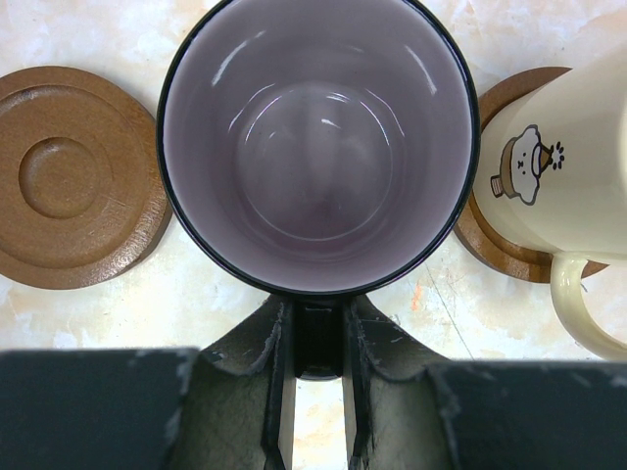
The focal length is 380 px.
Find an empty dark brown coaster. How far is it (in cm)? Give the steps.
Pixel: (69, 176)
Edge pixels: (85, 71), (85, 285)
Size in the image = 285 − 71 = 214 px
Physical size ≈ 10.5 cm
Distance = focal length × physical size / size in the image = 380 × 10.5 / 214 = 18.6 cm
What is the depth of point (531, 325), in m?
0.205
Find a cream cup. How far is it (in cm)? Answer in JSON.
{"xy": [568, 157], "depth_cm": 11.9}
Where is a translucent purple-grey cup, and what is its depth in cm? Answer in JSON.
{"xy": [318, 147], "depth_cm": 14.8}
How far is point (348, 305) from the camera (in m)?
0.109
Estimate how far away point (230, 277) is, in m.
0.201
